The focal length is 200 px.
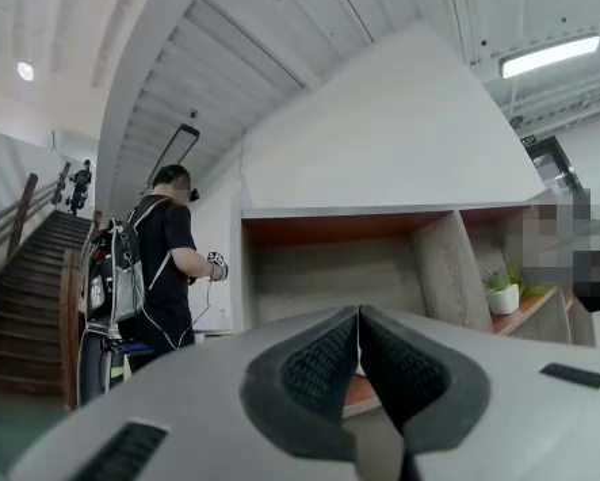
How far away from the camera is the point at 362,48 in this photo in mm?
1126

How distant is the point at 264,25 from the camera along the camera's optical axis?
876 millimetres

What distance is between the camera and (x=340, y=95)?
1.189m

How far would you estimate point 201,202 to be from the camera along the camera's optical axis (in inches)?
99.36

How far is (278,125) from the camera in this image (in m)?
1.639

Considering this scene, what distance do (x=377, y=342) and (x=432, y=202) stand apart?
0.841 metres

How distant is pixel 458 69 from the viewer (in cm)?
63.5

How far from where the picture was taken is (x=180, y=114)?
175.7 cm

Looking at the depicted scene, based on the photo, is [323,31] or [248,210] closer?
[248,210]

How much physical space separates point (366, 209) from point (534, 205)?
0.478 metres

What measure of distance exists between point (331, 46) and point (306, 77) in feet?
1.084

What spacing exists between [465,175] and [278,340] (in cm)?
92.2

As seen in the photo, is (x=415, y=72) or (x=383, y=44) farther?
(x=383, y=44)

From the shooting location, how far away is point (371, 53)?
1.051m

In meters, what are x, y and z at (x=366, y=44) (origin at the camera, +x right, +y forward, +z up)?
(0.432, 1.092, 1.523)

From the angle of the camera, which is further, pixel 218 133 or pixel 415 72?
pixel 218 133

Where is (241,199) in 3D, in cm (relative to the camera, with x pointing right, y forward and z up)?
(-6.5, 22.4, 4.3)

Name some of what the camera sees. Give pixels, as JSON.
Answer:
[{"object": "stairs", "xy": [11, 312]}, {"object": "backpack", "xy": [127, 274]}]
